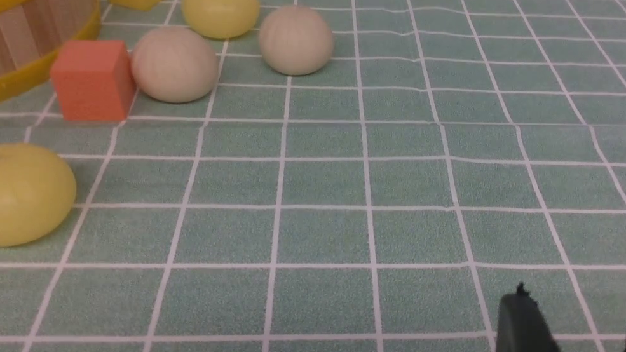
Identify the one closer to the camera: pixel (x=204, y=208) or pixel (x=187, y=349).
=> pixel (x=187, y=349)
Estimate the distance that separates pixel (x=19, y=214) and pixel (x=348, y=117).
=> around 19.0 cm
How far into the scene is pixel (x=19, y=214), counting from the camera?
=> around 27.0 cm
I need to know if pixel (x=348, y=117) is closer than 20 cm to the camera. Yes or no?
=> no
